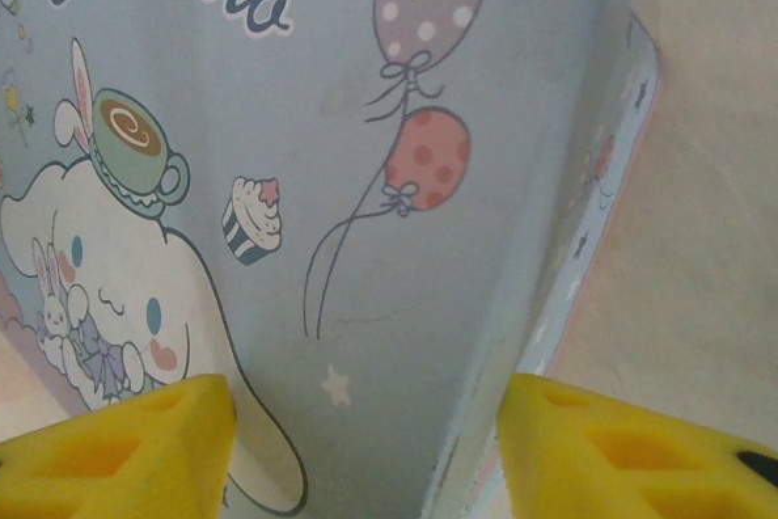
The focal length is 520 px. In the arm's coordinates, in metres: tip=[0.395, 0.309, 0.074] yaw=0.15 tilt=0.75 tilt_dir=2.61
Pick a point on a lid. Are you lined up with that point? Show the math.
Lid: pixel (333, 153)
Where the gripper would land, going straight down: (361, 401)
Error right in the image ≈ 0.003 m
Error up in the image ≈ 0.043 m
Image right, in the arm's axes = (cos(yaw), sin(yaw)) = (cos(0.15), sin(0.15)) = (0.989, 0.149)
Image up, in the arm's axes = (-sin(yaw), cos(yaw)) = (-0.149, 0.989)
Move = error right · image right + error up · image up = 0.003 · (0.989, 0.149) + 0.043 · (-0.149, 0.989) = (-0.003, 0.043) m
Goal = tip + move = (0.395, 0.309) + (-0.003, 0.043) = (0.392, 0.352) m
Distance to move = √((-0.003)² + 0.043²) = 0.043 m
Lined up (within 0.02 m)? 0.043 ≥ 0.02, so no
